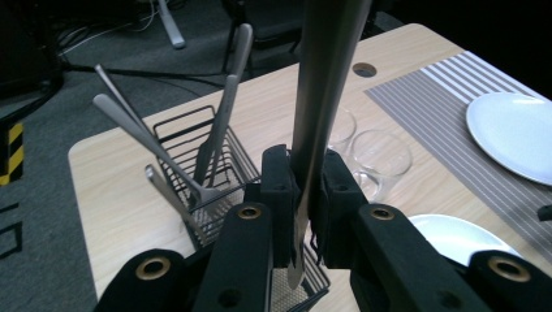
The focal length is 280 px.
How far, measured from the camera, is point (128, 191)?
15.74 inches

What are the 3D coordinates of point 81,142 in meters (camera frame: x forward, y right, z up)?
(0.450, -0.311, 0.022)

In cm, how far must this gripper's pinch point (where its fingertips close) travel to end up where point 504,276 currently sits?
7.0

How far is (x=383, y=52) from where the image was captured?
2.023 ft

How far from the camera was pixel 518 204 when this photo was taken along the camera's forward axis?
402mm

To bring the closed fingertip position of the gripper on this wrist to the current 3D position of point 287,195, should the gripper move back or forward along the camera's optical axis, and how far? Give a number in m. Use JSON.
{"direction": "back", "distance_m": 0.033}

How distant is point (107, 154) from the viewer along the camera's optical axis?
0.438 metres

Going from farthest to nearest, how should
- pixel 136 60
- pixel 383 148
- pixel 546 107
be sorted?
pixel 136 60 → pixel 546 107 → pixel 383 148

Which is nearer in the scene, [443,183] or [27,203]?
[443,183]

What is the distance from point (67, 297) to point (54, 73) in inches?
43.10

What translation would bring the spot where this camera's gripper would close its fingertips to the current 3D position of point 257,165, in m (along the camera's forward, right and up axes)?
(0.318, -0.037, -0.008)

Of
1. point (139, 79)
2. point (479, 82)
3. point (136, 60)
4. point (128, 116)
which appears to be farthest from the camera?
point (136, 60)

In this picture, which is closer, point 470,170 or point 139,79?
point 470,170

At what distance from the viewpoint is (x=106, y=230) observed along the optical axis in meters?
0.365

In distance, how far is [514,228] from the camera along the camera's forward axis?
38.0 centimetres

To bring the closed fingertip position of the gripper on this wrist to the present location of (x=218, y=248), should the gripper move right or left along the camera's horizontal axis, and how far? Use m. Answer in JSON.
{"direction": "left", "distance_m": 0.022}

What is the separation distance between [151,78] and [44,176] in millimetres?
682

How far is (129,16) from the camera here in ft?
5.762

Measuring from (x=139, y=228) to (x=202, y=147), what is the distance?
148 mm

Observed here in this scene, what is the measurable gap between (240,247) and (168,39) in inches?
76.67

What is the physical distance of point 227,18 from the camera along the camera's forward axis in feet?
6.248

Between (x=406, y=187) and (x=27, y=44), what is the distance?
5.391 feet

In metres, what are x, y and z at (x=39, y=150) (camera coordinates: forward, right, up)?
(1.206, -1.014, 0.025)

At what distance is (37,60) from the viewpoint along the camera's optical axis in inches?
51.75

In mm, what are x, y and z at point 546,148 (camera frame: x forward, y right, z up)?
(457, 441, 11)

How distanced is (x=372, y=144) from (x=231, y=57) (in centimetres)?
135.5

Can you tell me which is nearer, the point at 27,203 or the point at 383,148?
the point at 383,148
